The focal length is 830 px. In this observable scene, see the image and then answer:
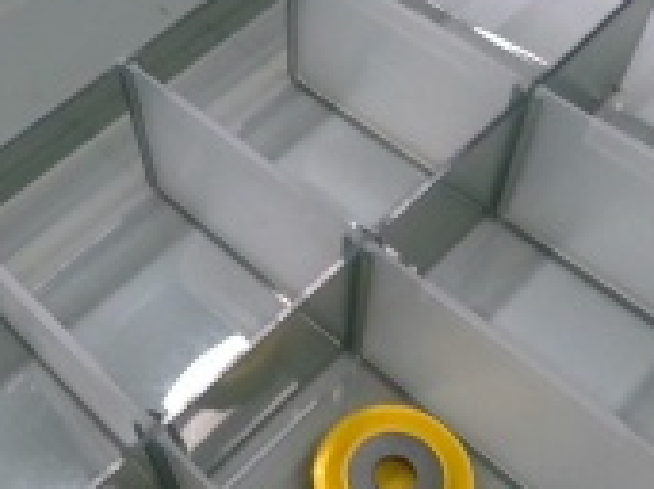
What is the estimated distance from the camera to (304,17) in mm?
200

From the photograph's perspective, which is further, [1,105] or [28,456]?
[1,105]

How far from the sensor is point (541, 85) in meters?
0.164

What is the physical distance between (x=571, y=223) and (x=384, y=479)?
6.8 centimetres

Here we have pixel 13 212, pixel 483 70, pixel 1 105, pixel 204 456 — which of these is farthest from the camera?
pixel 1 105

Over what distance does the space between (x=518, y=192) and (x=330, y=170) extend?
4.5 centimetres

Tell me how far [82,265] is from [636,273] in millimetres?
120

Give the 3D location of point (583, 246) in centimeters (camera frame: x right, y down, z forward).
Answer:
(5.3, 0.1, 18.4)

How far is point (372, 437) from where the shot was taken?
160 millimetres

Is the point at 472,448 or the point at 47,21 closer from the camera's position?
the point at 472,448

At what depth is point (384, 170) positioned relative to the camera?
0.205m

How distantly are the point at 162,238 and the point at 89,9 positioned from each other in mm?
86

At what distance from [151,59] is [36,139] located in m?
0.031

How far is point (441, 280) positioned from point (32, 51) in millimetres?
131

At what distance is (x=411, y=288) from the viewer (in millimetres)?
142

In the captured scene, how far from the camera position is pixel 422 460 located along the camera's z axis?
0.158 m

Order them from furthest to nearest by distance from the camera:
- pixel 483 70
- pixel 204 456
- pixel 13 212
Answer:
pixel 13 212, pixel 483 70, pixel 204 456

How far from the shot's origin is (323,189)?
0.202 meters

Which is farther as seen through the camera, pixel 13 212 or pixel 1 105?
pixel 1 105

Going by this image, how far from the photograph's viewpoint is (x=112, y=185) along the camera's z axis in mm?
199

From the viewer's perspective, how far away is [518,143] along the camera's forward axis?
0.579 ft

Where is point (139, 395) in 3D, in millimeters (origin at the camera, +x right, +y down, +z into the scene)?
(-40, 32, 170)

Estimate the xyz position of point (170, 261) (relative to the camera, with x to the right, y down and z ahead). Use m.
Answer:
(-0.036, 0.004, 0.188)
